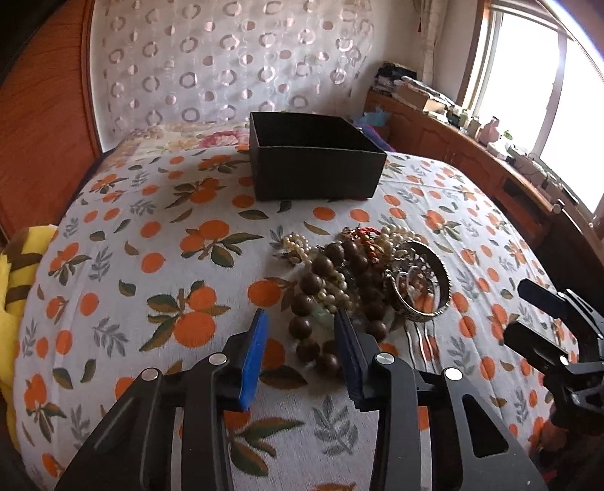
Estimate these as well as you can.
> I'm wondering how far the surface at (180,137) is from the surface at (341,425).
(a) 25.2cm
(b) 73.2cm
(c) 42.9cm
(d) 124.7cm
d
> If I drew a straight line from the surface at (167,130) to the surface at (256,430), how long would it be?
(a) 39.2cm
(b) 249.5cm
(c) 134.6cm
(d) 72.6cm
c
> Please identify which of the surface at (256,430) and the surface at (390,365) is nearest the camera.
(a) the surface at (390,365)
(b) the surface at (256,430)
a
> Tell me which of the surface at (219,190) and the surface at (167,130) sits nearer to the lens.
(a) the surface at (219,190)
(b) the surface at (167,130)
a
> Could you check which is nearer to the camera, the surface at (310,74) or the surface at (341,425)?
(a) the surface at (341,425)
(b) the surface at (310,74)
a
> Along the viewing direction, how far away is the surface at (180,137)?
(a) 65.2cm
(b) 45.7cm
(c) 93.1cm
c
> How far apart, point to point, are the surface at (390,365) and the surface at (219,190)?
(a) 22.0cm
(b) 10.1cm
a
